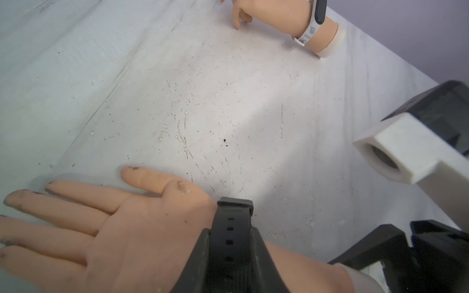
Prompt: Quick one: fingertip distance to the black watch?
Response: Close to 1.4 cm.

